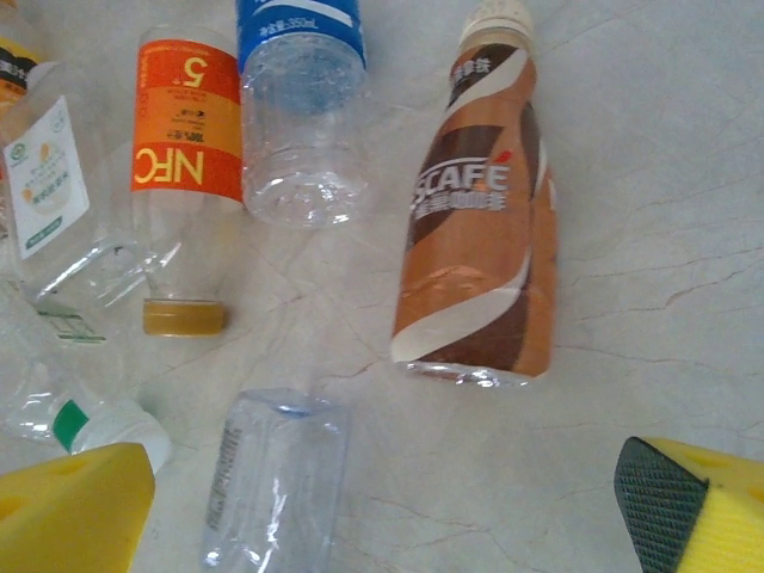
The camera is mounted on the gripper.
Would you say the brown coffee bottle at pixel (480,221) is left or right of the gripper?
right

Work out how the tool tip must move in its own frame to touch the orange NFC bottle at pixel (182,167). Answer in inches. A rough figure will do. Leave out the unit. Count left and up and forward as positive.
[4, 1, 6]

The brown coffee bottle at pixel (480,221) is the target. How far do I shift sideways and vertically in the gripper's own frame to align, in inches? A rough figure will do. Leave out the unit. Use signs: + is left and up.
[-1, 1]

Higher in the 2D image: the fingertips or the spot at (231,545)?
the fingertips

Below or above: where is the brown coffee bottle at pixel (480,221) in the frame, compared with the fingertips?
above

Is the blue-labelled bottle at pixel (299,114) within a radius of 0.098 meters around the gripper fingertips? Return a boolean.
false

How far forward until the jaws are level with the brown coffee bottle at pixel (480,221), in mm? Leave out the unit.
85

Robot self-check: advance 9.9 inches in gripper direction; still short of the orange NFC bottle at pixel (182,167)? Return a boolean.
false

